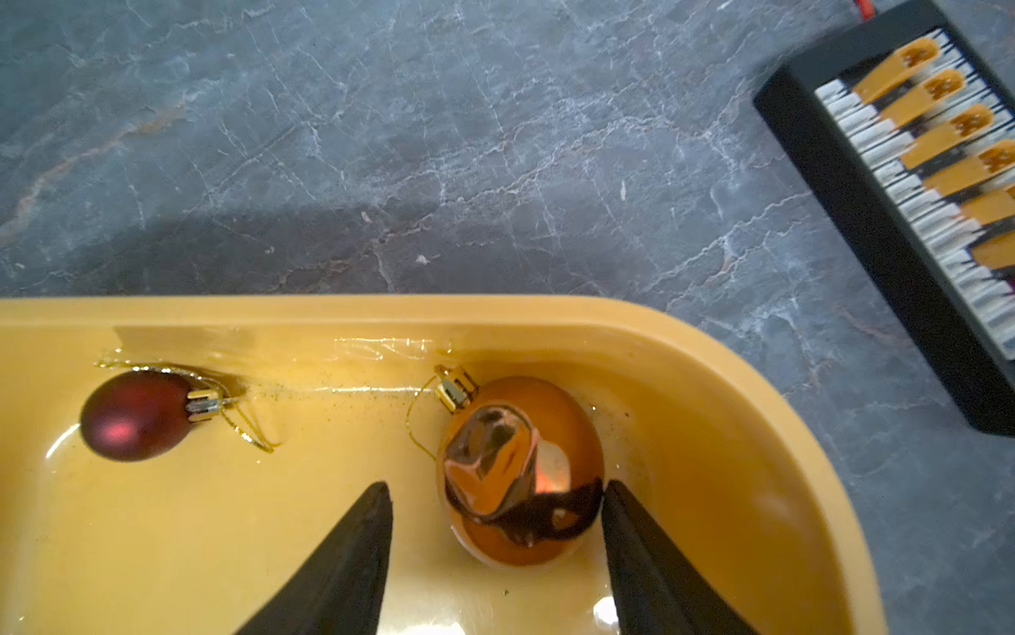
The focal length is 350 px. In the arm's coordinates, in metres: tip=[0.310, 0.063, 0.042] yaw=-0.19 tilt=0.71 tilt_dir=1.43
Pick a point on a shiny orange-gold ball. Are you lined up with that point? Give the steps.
Shiny orange-gold ball: pixel (522, 467)
Spot straight below the gripper: (518, 513)
Error right in the picture ~ 0.001 m
Error up in the picture ~ 0.012 m
Picture right, in the arm's axes = (cos(yaw), sin(yaw)) = (cos(-0.19), sin(-0.19)) = (0.982, -0.189)
Picture up, in the arm's axes = (-sin(yaw), cos(yaw)) = (0.189, 0.982)
Move = error right * picture right + error up * picture up = 0.001 * (0.982, -0.189) + 0.012 * (0.189, 0.982) = (0.003, 0.012) m
Goal = tip + move = (0.310, 0.063) + (0.003, 0.012) = (0.313, 0.075) m
Distance to move = sqrt(0.003**2 + 0.012**2) = 0.012 m
Lined up (within 0.02 m)? 0.012 < 0.02, so yes
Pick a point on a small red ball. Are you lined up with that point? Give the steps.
Small red ball: pixel (135, 414)
Spot straight below the gripper: (518, 513)
Error right in the picture ~ -0.124 m
Error up in the picture ~ 0.023 m
Picture right, in the arm's axes = (cos(yaw), sin(yaw)) = (cos(-0.19), sin(-0.19)) = (0.982, -0.189)
Picture up, in the arm's axes = (-sin(yaw), cos(yaw)) = (0.189, 0.982)
Move = error right * picture right + error up * picture up = -0.124 * (0.982, -0.189) + 0.023 * (0.189, 0.982) = (-0.117, 0.046) m
Goal = tip + move = (0.310, 0.063) + (-0.117, 0.046) = (0.193, 0.109) m
Distance to move = sqrt((-0.117)**2 + 0.046**2) = 0.126 m
Lined up (within 0.02 m)? 0.126 >= 0.02, so no
